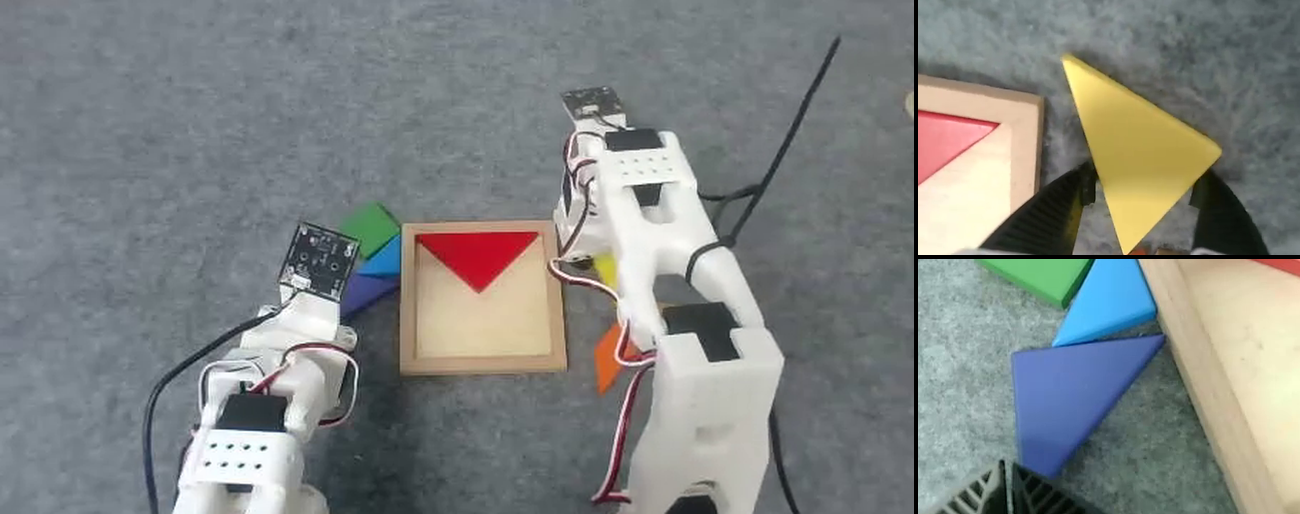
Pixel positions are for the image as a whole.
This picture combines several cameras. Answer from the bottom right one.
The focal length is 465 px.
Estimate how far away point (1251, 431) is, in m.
0.129
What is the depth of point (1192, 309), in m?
0.138
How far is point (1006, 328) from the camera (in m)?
0.155
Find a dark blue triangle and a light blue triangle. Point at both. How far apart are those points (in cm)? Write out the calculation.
Dark blue triangle: at (1065, 400), depth ≈ 13.8 cm
Light blue triangle: at (1112, 288), depth ≈ 14.4 cm
Offset in the image plane ≈ 3.8 cm
Depth offset = 14.4 − 13.8 = 0.6 cm
Total distance = √(offset in the image plane² + depth offset²) = √(3.8² + 0.6²) = 3.8 cm
